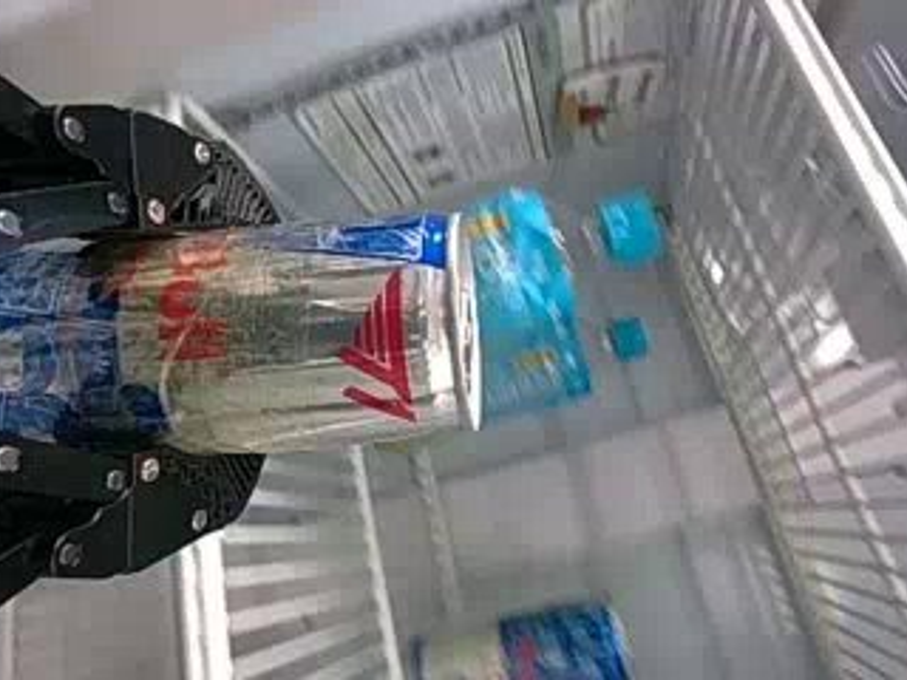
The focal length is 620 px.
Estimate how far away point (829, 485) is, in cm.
37.3
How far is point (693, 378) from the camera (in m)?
0.555
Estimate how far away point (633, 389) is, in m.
0.563
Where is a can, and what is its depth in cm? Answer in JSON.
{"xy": [233, 341], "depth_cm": 12.9}
